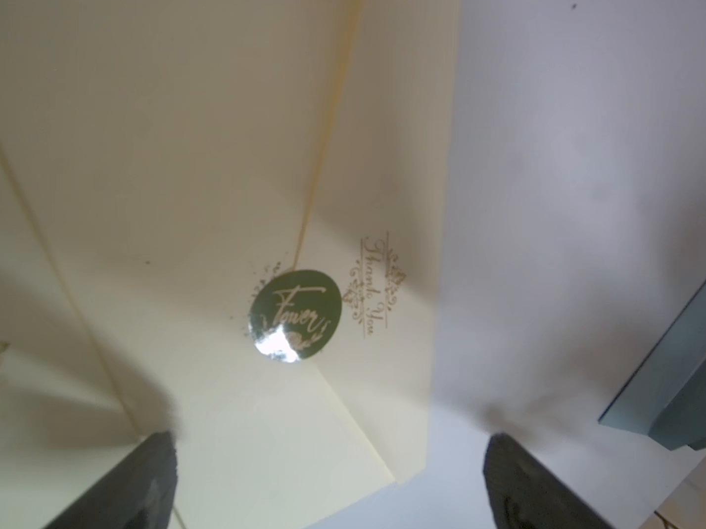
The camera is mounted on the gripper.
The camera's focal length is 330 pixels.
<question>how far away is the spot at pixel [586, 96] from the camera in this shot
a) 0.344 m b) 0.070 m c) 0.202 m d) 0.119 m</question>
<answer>d</answer>
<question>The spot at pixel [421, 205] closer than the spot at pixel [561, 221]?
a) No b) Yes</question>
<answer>b</answer>
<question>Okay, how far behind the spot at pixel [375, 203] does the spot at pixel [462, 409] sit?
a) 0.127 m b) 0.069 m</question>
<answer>b</answer>
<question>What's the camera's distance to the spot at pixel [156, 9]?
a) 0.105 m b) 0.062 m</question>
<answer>b</answer>
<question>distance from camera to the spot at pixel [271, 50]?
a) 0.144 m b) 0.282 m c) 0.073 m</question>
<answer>c</answer>
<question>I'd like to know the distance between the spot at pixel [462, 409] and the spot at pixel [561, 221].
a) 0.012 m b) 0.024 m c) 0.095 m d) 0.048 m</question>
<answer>c</answer>
